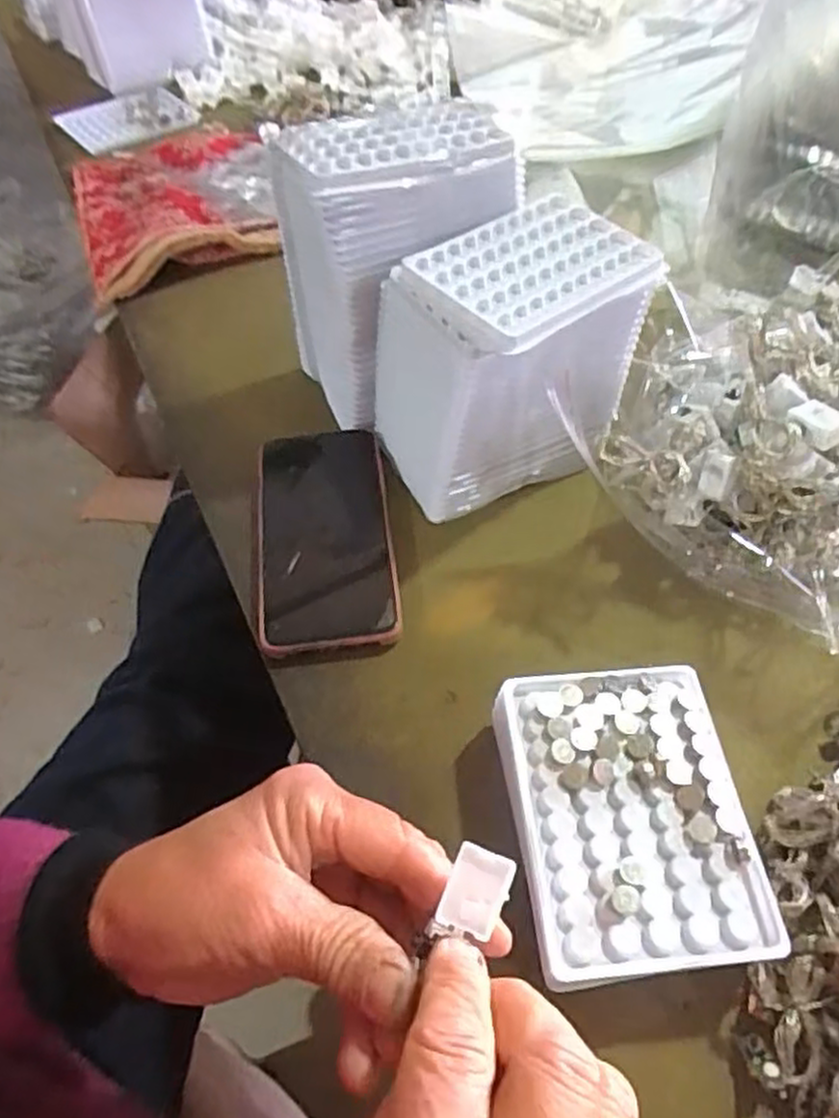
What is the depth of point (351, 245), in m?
0.418
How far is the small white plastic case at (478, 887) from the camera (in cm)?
24.9
